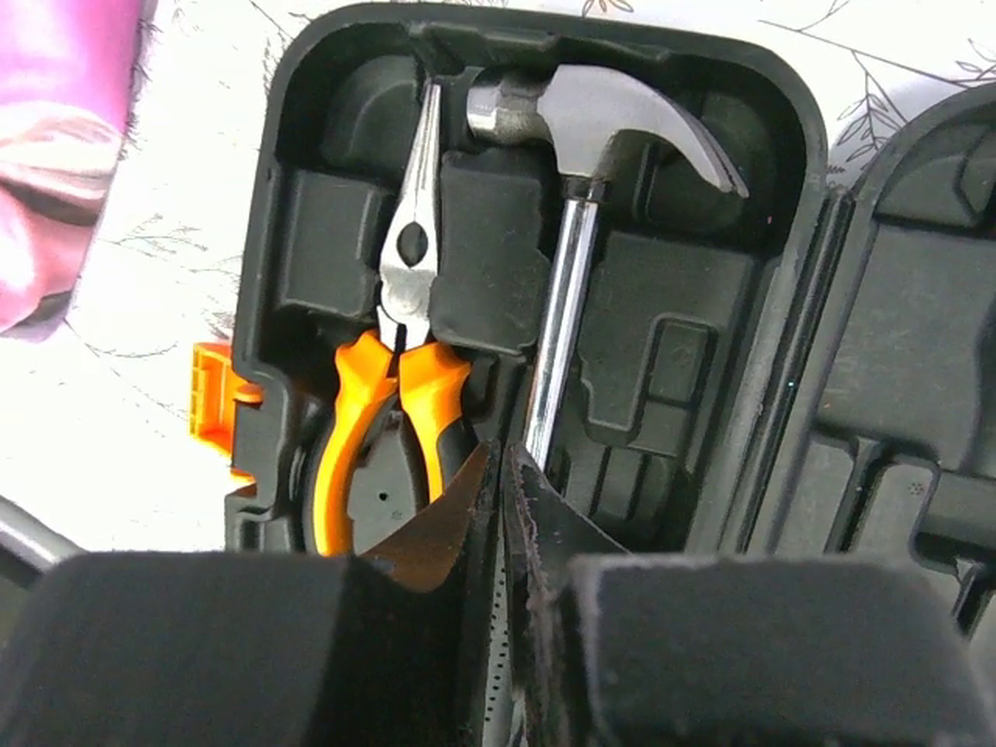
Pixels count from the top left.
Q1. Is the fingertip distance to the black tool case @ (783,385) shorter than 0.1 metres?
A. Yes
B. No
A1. A

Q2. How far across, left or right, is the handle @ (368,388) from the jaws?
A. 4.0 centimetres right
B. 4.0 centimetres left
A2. B

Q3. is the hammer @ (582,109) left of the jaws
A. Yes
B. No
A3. B

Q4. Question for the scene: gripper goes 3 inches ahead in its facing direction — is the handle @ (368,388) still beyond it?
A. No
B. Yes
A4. A

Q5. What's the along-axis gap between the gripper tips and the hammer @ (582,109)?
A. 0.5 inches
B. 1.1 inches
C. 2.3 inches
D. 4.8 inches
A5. C

